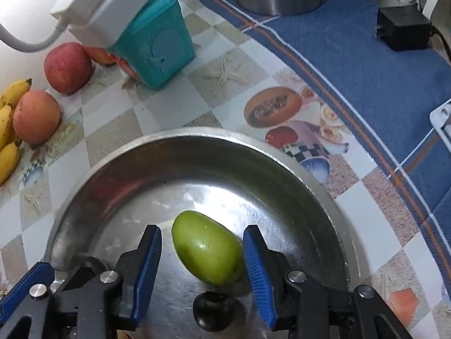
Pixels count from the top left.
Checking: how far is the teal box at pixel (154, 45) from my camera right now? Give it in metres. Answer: About 0.208 m from the camera.
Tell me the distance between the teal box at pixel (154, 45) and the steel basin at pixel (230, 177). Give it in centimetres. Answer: They're about 14.5 cm apart.
